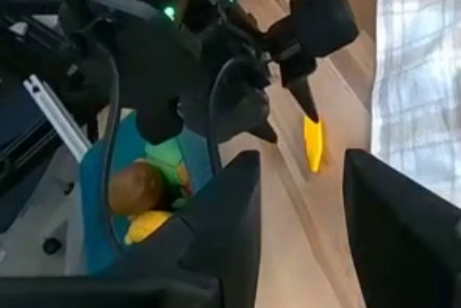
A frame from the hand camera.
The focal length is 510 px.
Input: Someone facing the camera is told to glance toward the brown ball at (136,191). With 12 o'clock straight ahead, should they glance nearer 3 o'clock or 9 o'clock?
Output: 3 o'clock
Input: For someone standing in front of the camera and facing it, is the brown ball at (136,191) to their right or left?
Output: Right
